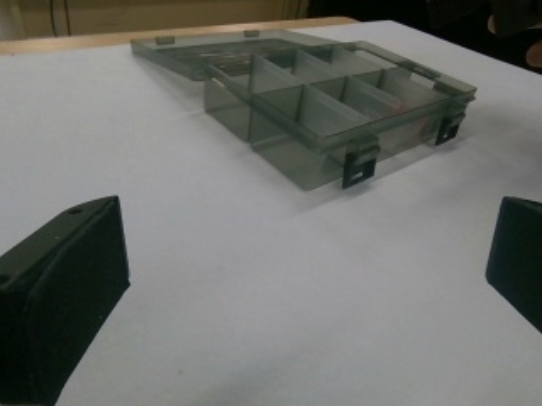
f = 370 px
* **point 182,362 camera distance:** 5.6 inches
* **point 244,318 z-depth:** 6.3 inches
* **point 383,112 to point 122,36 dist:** 14.6 inches
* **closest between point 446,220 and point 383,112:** point 446,220
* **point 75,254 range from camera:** 2.9 inches
